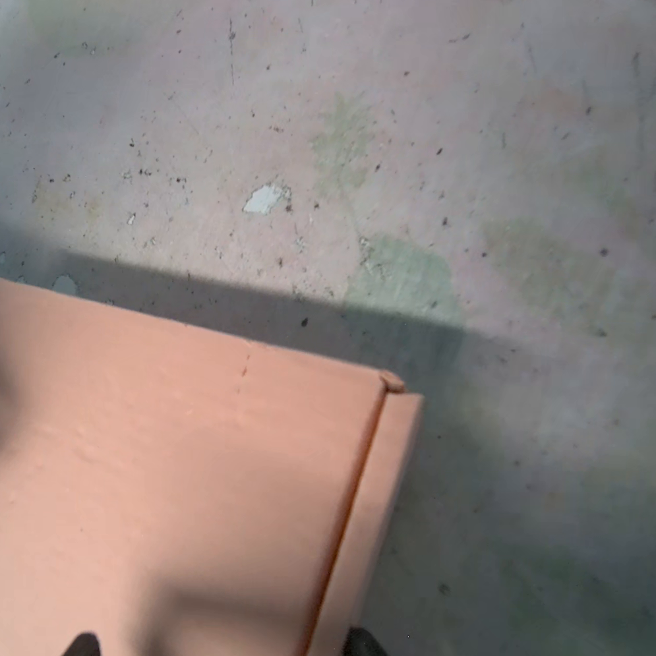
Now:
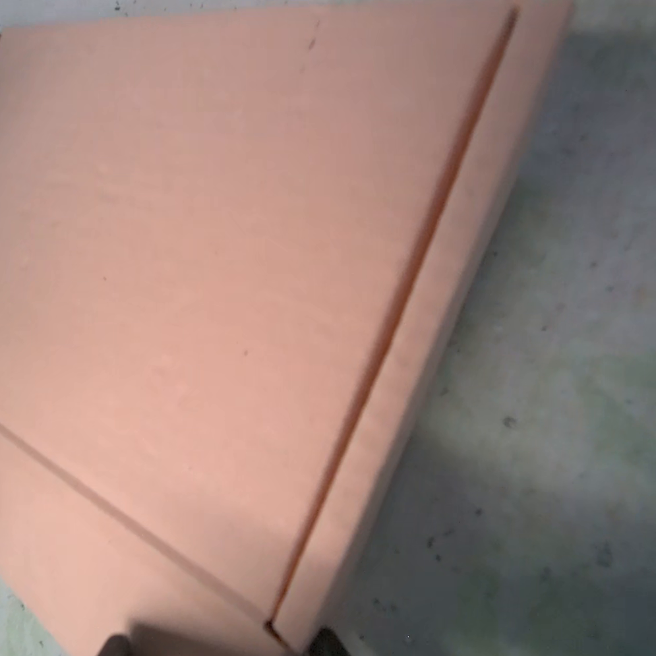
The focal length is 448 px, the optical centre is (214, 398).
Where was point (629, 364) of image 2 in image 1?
[541, 556]
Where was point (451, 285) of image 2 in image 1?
[379, 523]
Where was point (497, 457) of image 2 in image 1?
[433, 619]
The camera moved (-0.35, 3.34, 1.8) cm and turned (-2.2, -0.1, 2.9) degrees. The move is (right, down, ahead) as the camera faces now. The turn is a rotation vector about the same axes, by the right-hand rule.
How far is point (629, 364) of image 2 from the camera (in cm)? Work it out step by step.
Same point in image 1: (541, 556)
Lens distortion: small, but non-square pixels can throw off triangulation
Depth by eye ~ 9.0 cm
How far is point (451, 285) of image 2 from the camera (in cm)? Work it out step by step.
Same point in image 1: (379, 523)
Lens distortion: small, but non-square pixels can throw off triangulation
Depth by eye ~ 6.8 cm
